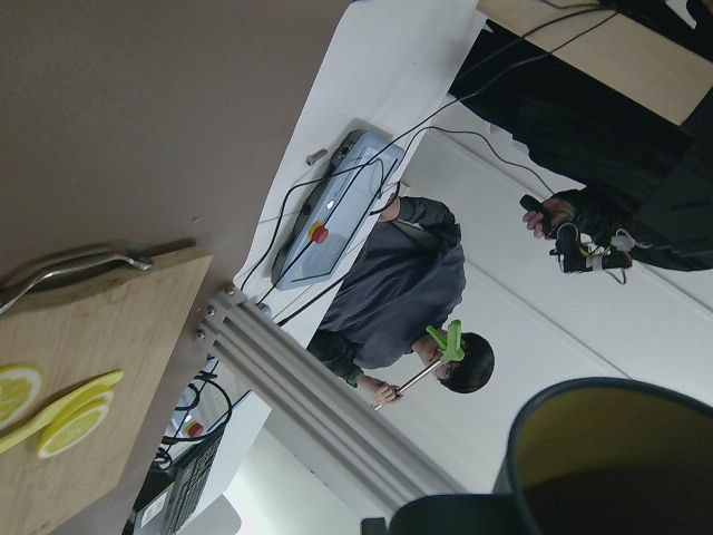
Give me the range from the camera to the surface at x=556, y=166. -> Roughly 130.4 cm from the viewpoint.
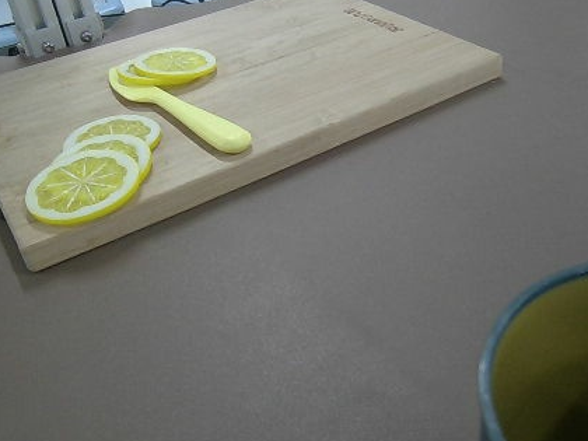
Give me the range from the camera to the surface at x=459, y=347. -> Roughly 26.4 cm from the viewpoint.
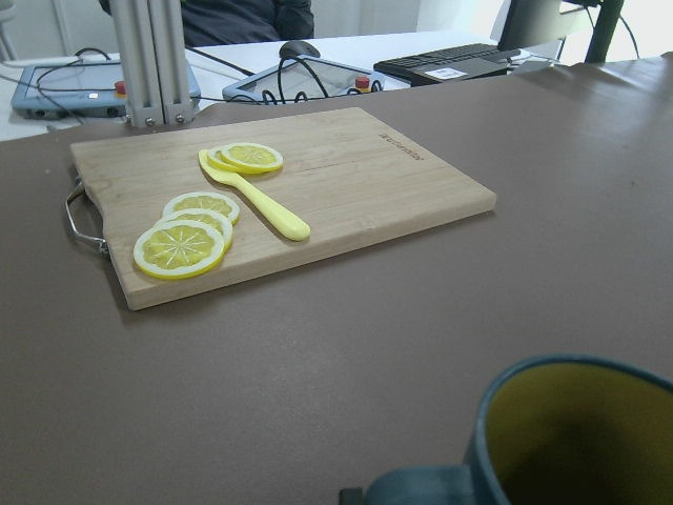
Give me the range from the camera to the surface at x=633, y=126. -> Roughly 69.7 cm from the viewpoint.
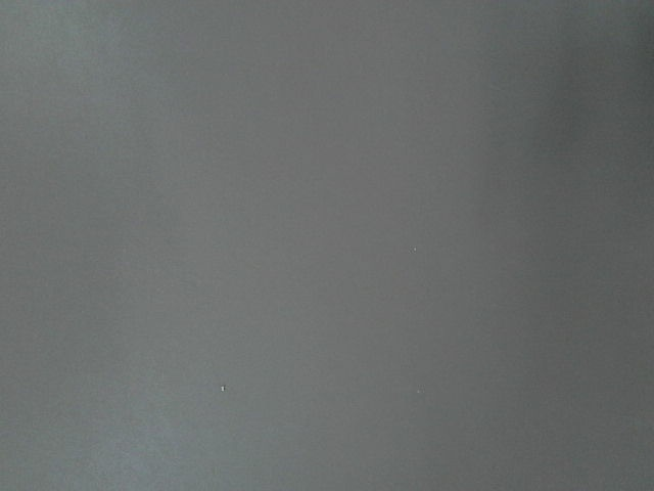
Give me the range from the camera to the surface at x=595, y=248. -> Roughly 32.0 cm from the viewpoint.
